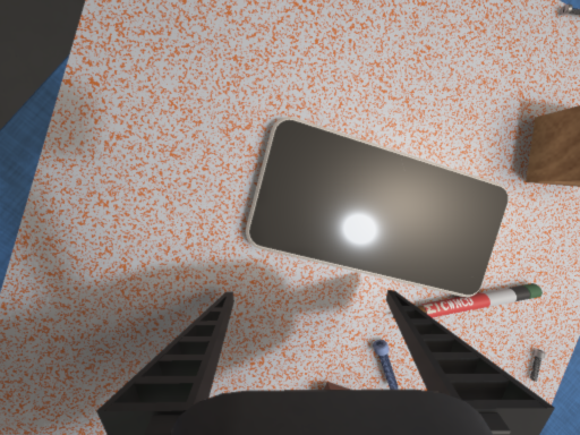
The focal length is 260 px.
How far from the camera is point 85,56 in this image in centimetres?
13.3

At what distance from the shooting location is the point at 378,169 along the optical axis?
0.152m

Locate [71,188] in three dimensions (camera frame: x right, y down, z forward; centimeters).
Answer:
(-11.6, -1.5, 13.8)

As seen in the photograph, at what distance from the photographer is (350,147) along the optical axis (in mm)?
148

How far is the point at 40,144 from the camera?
0.135m

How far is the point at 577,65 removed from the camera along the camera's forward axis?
0.565 ft

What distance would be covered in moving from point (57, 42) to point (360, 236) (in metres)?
1.299

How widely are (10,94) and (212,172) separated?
1.264 metres

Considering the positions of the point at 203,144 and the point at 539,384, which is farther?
the point at 539,384

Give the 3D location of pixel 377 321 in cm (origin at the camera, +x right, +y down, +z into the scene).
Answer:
(5.7, 6.8, 17.0)

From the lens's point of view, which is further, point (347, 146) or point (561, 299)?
point (561, 299)

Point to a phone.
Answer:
[374,210]

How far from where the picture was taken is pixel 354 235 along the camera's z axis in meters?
0.154

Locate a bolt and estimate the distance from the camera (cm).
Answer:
[384, 361], 16.6 cm

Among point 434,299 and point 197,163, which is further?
point 434,299

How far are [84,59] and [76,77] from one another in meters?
0.010

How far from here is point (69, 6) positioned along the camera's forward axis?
2.971ft

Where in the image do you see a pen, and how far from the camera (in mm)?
(480, 300), 169 mm

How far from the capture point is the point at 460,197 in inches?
6.33

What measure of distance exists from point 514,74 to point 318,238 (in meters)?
0.165
